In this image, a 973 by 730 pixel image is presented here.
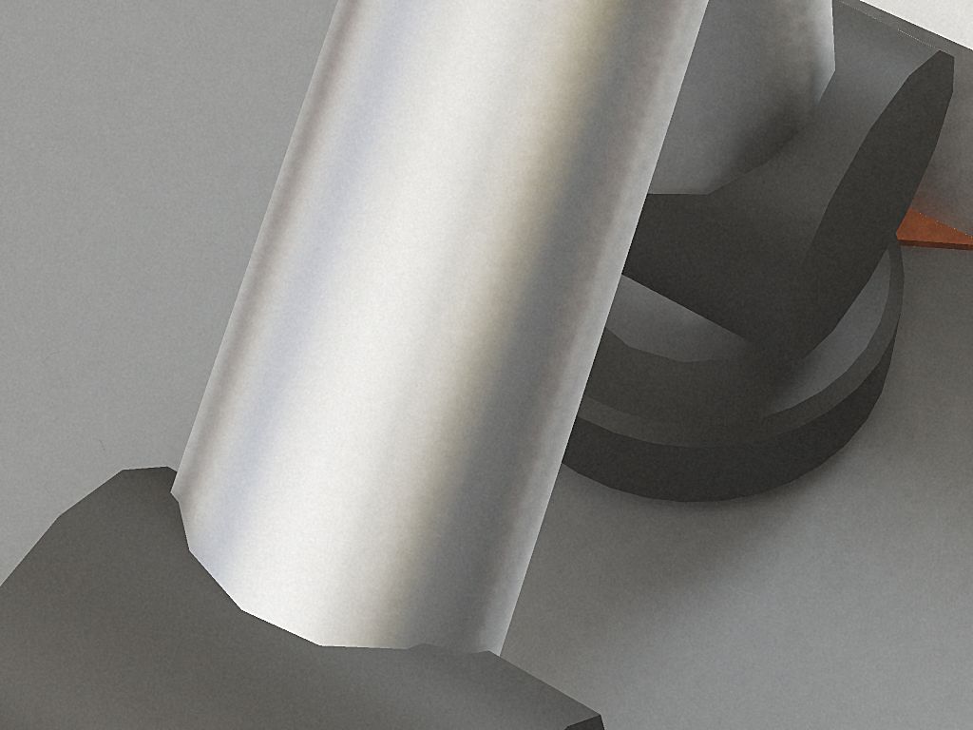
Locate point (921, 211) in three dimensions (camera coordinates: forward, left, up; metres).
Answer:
(0.902, -0.120, 0.042)

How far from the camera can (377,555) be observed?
0.548 metres

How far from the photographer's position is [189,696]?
0.535 meters

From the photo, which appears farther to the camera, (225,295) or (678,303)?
(225,295)

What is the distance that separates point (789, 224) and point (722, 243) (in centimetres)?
1.8

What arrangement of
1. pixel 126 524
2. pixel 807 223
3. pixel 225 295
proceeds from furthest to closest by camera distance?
pixel 225 295 → pixel 807 223 → pixel 126 524

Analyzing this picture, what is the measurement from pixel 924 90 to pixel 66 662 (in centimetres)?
31.9

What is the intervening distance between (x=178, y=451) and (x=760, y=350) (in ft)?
0.510

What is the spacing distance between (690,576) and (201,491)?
30.3 centimetres

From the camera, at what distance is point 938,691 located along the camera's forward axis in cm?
82.6

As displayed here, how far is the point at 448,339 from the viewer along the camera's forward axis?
55.4 centimetres

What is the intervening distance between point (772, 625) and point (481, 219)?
11.87 inches

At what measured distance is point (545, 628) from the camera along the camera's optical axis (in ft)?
2.738

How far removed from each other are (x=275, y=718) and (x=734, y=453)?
0.313 m

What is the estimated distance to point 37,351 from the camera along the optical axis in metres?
0.879

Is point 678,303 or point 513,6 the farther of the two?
point 678,303

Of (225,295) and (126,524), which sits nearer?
(126,524)

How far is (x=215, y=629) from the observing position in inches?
21.34

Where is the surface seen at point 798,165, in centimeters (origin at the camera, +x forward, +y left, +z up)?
(75.4, -7.2, 4.6)

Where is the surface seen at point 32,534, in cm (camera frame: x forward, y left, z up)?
(84.8, 11.7, -4.4)

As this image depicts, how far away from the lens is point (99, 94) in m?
0.927

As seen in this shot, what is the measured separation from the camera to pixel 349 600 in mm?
545

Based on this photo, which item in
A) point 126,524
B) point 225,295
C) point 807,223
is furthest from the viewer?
point 225,295
